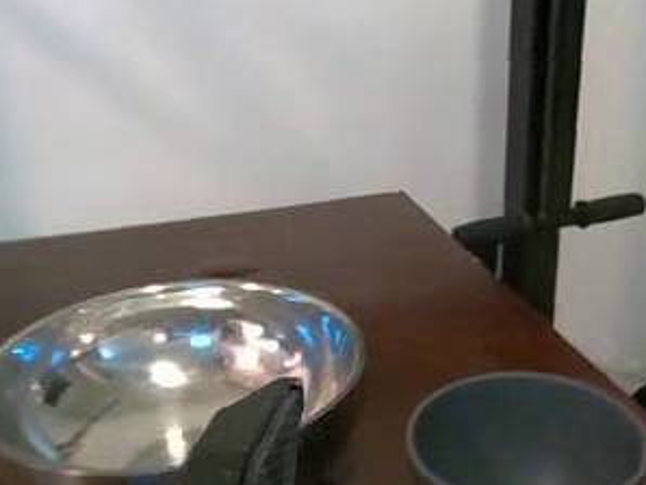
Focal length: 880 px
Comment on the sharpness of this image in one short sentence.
The image is somewhat soft and blurry.

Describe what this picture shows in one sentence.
A shiny metal bowl and a smaller dark grey bowl sit on a brown table, with a black gripper tip in the foreground and a black stand against a pale wall behind.

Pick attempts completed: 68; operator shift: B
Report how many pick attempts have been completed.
68 pick attempts

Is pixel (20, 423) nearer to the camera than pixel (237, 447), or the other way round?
Pixel (237, 447), by the look of it.

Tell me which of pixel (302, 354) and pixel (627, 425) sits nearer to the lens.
pixel (627, 425)

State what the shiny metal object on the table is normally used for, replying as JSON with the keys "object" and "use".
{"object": "metal bowl", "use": "holding or mixing food"}

